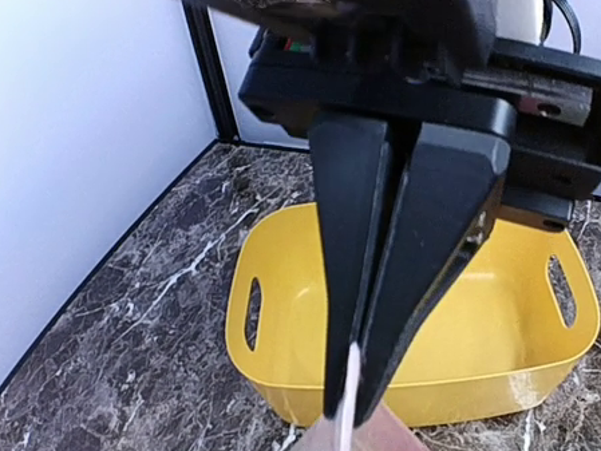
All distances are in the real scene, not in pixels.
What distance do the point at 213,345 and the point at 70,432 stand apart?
0.655ft

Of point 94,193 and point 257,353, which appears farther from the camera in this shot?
point 94,193

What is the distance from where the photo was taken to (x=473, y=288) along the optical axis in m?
0.490

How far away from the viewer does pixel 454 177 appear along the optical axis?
9.4cm

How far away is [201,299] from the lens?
1.828 ft

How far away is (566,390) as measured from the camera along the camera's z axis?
0.379 metres

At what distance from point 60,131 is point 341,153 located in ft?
1.904

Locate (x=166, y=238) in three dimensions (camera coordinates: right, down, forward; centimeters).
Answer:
(-19.6, 1.9, 65.5)

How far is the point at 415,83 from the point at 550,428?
398 mm

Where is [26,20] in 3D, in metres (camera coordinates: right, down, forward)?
(-0.352, -0.258, 0.474)

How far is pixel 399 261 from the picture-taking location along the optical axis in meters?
0.101

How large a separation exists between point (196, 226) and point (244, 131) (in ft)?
0.958

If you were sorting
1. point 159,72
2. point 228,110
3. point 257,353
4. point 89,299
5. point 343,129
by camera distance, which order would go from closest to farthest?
point 343,129
point 257,353
point 89,299
point 159,72
point 228,110

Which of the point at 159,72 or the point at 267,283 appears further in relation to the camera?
the point at 159,72

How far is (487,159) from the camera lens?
90mm

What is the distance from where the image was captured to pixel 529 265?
0.443 m

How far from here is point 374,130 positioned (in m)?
0.102

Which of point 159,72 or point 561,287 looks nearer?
point 561,287

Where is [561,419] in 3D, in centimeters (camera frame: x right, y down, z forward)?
(24.5, 18.5, 35.9)

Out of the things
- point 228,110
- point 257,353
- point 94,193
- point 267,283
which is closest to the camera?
point 257,353

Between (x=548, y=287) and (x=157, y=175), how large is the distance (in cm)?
61.3

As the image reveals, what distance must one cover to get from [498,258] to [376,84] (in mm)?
435

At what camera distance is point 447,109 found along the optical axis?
3.76 inches
